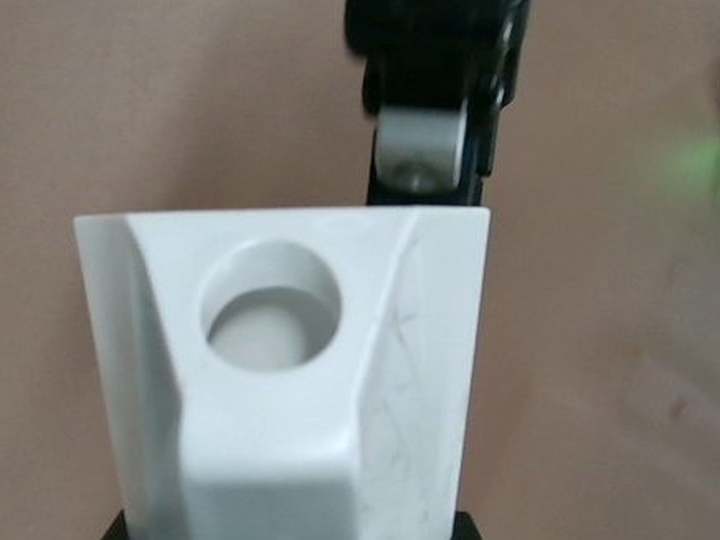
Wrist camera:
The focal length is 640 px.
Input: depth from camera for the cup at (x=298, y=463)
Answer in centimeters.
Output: Depth: 10.5 cm.
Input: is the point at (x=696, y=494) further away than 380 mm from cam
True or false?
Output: True
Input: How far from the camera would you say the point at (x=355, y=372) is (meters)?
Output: The point at (x=355, y=372) sits about 0.114 m away.
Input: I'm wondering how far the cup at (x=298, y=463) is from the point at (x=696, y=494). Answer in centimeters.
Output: Approximately 72.5 cm.
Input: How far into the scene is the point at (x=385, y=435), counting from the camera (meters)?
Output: I'd estimate 0.124 m.
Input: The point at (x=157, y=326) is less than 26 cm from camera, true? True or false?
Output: True
